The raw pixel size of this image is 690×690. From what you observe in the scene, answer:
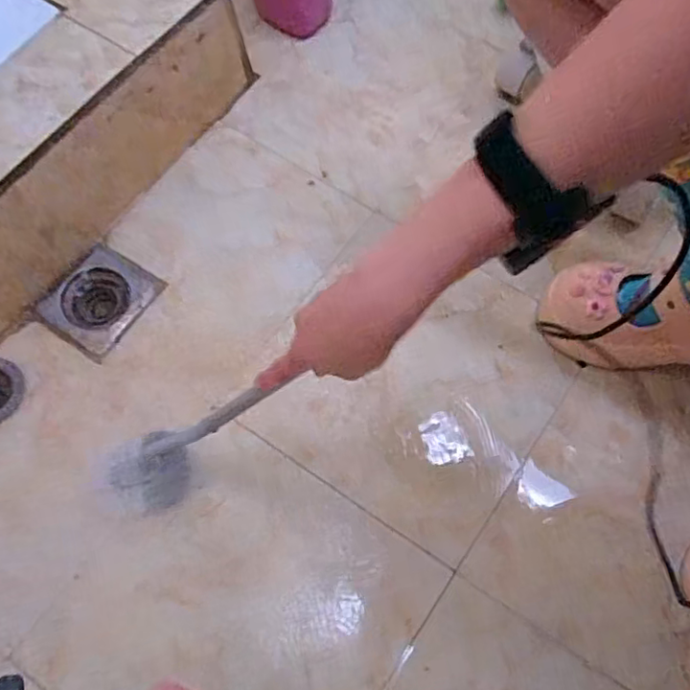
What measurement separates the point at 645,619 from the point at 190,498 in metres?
0.441

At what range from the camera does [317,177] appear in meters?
0.768

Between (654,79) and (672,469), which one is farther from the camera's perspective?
(672,469)

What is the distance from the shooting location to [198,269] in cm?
71.8

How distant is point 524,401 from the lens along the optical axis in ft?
2.073

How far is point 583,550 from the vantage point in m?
0.551

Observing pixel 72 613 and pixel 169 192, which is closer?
pixel 72 613

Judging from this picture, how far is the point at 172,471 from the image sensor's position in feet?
1.980

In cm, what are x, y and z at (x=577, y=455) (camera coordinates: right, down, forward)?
(23.7, 11.6, 59.6)

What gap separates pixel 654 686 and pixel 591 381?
291mm

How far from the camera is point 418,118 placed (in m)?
0.776

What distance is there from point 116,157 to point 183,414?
0.982 ft

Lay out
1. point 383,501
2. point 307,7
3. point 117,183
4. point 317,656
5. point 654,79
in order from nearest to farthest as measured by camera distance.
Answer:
point 654,79
point 317,656
point 383,501
point 117,183
point 307,7

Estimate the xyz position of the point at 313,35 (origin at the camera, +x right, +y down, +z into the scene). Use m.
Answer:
(-0.037, -0.397, 0.854)

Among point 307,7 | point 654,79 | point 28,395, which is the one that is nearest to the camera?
point 654,79

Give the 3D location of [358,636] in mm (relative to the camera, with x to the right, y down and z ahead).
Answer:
(14, 275, 539)

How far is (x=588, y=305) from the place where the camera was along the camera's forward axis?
610mm

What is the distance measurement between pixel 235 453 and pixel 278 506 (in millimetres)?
70

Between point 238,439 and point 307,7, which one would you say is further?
point 307,7

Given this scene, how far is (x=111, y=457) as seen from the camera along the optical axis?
601 millimetres

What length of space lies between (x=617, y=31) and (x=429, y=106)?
54.1 cm

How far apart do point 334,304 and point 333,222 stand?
38.3 cm

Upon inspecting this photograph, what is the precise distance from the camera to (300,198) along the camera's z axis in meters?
0.757
